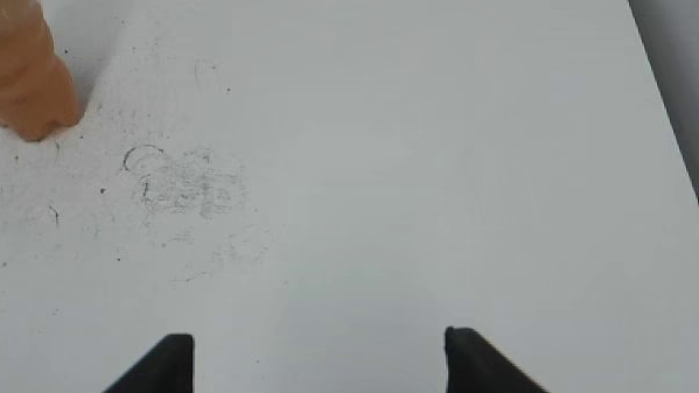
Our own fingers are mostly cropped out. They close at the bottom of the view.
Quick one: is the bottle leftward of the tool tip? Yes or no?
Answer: Yes.
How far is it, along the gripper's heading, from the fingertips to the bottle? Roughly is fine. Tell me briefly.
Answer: Estimated 26 cm.
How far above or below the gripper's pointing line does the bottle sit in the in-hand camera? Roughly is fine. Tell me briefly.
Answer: You need 5 cm up.
